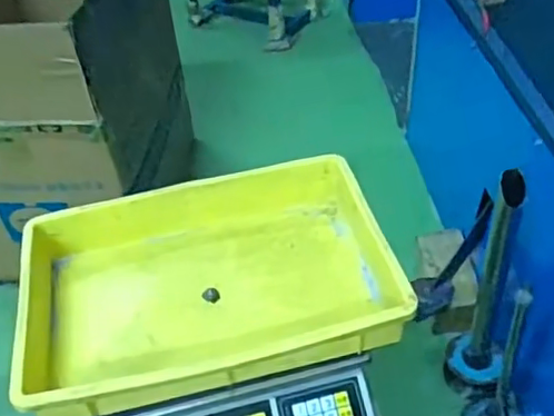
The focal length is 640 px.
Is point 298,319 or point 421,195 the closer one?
point 298,319

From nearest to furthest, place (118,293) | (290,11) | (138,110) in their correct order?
(118,293), (138,110), (290,11)

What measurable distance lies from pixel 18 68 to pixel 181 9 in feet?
3.80

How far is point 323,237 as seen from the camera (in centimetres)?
71.3

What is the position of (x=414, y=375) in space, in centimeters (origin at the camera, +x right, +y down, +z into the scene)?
(23.1, 28.2, 108.4)

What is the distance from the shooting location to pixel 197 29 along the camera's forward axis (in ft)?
7.26

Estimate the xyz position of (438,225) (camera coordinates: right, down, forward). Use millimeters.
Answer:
(357, 38, 1421)

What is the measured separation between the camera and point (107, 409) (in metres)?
0.57

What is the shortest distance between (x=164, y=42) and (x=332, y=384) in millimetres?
979

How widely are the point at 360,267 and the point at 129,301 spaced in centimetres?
24.6

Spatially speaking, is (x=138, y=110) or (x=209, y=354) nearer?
(x=209, y=354)

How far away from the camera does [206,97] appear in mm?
1831

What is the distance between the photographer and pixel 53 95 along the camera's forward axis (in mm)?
1098

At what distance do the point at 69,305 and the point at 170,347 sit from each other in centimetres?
13.0

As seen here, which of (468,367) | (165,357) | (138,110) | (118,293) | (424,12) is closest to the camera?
(165,357)

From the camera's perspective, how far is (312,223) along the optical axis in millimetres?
729

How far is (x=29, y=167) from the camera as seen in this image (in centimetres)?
112.6

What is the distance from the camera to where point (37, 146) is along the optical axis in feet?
3.64

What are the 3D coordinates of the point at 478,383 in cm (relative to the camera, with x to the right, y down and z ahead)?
(34.2, 29.7, 109.2)

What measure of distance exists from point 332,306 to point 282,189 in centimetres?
16.1

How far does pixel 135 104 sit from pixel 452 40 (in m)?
0.66

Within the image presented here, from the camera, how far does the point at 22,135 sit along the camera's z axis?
1096 millimetres

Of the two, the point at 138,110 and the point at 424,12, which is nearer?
the point at 138,110
